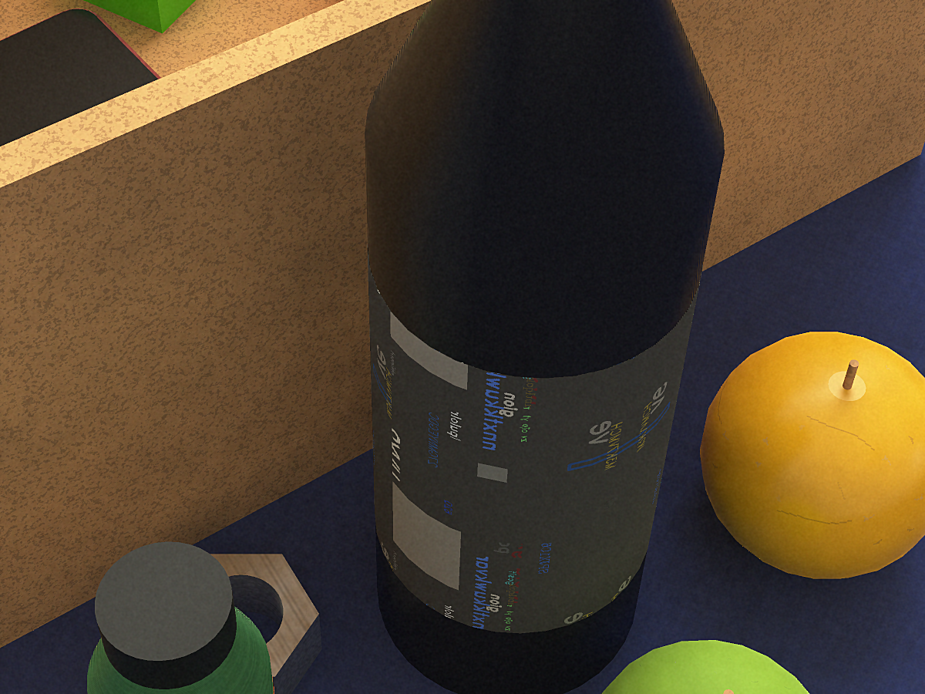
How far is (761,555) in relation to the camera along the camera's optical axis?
1.669 ft

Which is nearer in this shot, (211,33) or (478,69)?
(478,69)

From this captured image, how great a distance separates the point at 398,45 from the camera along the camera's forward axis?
43.4 cm

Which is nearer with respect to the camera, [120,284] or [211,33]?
[120,284]

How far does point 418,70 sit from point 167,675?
0.142 m

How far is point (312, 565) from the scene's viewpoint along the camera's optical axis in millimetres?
529

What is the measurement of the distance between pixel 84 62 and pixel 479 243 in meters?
0.328

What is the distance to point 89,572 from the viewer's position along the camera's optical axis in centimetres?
51.0

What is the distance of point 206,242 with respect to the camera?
0.442 metres

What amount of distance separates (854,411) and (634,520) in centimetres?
7.7

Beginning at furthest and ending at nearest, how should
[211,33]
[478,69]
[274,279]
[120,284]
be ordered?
[211,33] > [274,279] > [120,284] > [478,69]

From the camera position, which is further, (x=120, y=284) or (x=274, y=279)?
(x=274, y=279)

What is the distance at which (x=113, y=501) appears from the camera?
49.4 centimetres

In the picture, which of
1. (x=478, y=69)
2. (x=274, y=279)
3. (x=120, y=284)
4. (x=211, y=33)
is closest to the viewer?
(x=478, y=69)

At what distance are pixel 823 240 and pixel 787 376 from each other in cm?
12.9

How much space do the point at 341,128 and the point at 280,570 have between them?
133 mm

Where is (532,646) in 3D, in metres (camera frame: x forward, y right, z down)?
(0.478, 0.019, 0.079)

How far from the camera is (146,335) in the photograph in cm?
45.3

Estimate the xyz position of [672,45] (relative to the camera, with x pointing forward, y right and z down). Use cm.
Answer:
(35.1, 4.1, -5.9)

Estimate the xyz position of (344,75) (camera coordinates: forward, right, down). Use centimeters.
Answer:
(43.0, -2.8, -6.5)

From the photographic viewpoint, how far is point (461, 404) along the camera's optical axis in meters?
0.399

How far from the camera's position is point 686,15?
0.496 metres

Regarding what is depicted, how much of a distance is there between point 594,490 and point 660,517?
4.81 inches
